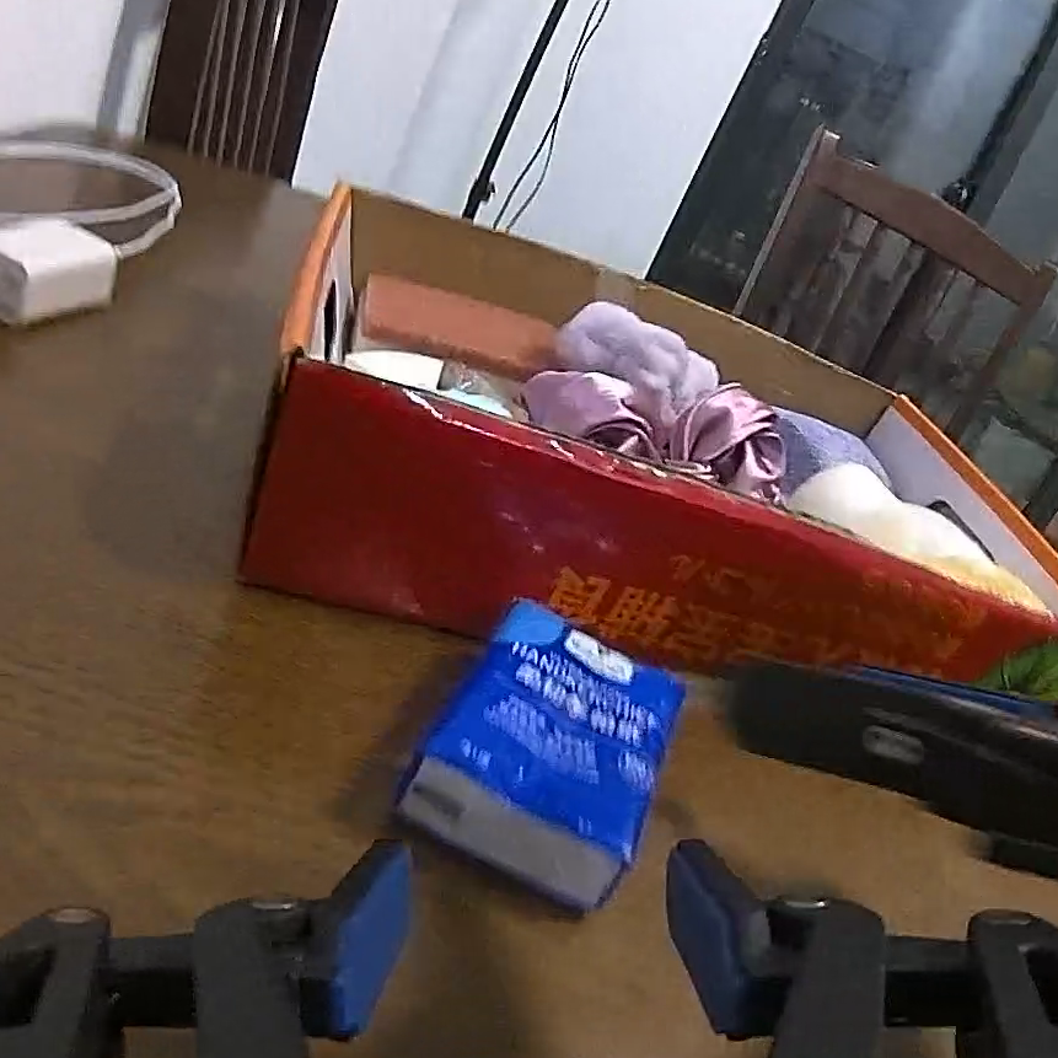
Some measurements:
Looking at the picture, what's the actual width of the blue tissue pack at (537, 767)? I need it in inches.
Roughly 2.0 inches.
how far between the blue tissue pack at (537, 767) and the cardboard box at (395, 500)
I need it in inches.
That's roughly 3.2 inches.
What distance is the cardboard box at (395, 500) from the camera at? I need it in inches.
It's roughly 9.2 inches from the lens.
